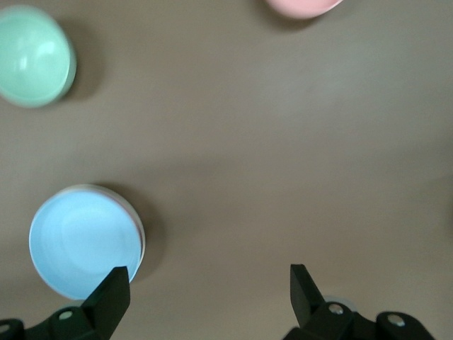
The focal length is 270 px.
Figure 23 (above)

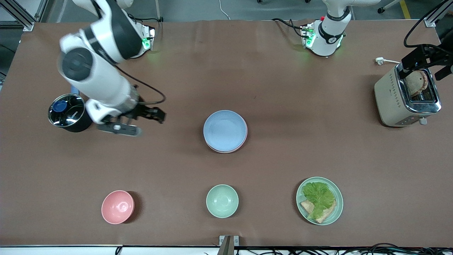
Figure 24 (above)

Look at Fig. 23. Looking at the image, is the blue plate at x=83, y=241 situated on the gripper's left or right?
My answer: left.

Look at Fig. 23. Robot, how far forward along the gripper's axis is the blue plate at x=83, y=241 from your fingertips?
Close to 0.312 m.

